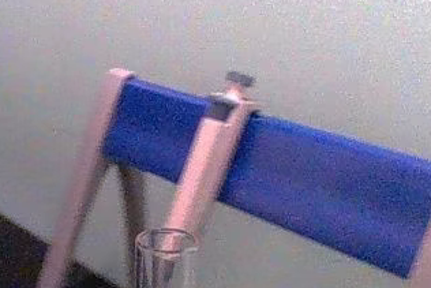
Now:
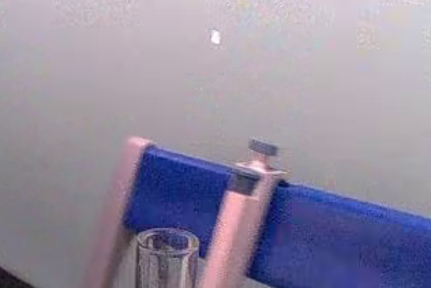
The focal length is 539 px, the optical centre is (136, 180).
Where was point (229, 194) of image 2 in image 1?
[205, 121]
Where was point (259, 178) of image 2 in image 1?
[234, 106]
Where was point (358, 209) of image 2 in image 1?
[323, 139]
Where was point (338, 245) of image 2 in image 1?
[303, 171]
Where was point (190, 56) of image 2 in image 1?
out of view
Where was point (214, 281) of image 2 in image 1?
[187, 202]
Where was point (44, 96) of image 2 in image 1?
[26, 29]
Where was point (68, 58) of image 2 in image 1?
out of view
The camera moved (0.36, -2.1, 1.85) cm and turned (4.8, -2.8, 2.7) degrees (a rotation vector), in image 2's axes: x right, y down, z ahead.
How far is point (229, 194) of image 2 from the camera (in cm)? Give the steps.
Same point in image 1: (205, 121)
Lens distortion: small
With the camera's turn undone = (205, 121) rotated by (-4.8, 2.8, -2.7) degrees = (230, 162)
Shift in y = 162 - 194 = -32 px
Pixels from centre = 162 - 180 = -18 px
Depth = (focal length · move down - pixels from centre · move ahead) / shift = (539 · (-2.1) - (-18) · 1.85) / (-32) = (-1131.9 - (-33.3)) / (-32) = -1098.6 / (-32) = 34.3 cm
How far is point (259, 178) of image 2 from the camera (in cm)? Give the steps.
Same point in image 1: (234, 106)
Lens distortion: small
With the camera's turn undone = (234, 106) rotated by (-4.8, 2.8, -2.7) degrees = (258, 146)
Shift in y = 146 - 178 = -32 px
Pixels from centre = 146 - 180 = -34 px
Depth = (focal length · move down - pixels from centre · move ahead) / shift = (539 · (-2.1) - (-34) · 1.85) / (-32) = (-1131.9 - (-62.9)) / (-32) = -1069 / (-32) = 33.4 cm
